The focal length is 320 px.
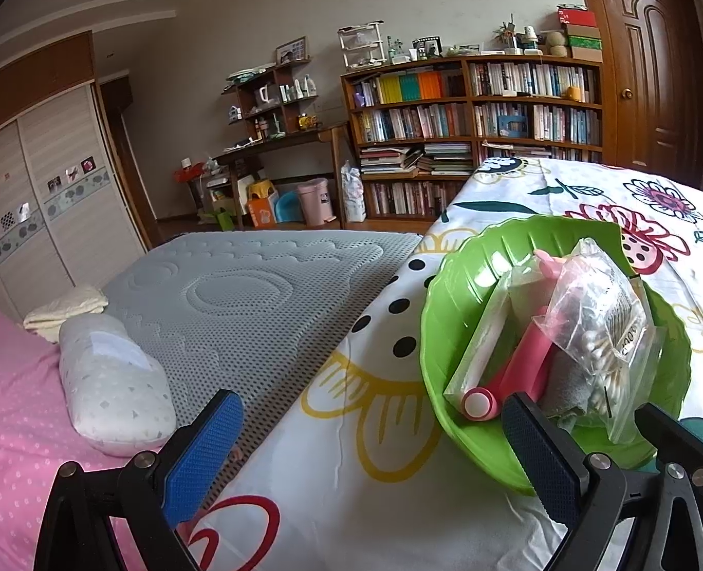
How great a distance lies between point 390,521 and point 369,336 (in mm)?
135

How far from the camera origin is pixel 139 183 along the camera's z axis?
382.0cm

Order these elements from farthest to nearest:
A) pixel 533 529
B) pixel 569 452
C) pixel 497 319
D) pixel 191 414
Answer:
pixel 191 414, pixel 497 319, pixel 533 529, pixel 569 452

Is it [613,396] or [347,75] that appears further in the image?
[347,75]

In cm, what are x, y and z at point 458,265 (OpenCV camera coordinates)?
(7.5, -1.4, 21.3)

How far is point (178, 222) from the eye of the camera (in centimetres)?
357.7

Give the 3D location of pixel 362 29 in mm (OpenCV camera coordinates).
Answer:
(37, -1632, 1518)

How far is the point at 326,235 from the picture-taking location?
1222mm

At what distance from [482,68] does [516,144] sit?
0.502 metres

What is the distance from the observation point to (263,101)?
220.8 centimetres

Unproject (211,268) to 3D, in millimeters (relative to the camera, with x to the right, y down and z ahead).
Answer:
(-575, -75, 1209)

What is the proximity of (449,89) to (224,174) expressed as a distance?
204.0 cm

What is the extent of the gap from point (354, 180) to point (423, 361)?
213.0 centimetres

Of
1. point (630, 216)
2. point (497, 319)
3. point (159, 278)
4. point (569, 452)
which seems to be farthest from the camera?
point (159, 278)

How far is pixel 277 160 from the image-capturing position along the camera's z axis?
104.56 inches

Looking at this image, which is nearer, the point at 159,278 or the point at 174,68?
the point at 159,278

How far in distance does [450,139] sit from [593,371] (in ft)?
6.268

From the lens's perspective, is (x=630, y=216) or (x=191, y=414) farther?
(x=191, y=414)

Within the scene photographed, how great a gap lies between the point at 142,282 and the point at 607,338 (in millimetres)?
1659

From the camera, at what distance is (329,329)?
2.446 ft

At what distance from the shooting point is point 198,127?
280.0 centimetres

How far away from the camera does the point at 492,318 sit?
0.572ft

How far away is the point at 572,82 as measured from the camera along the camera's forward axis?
1.156 meters
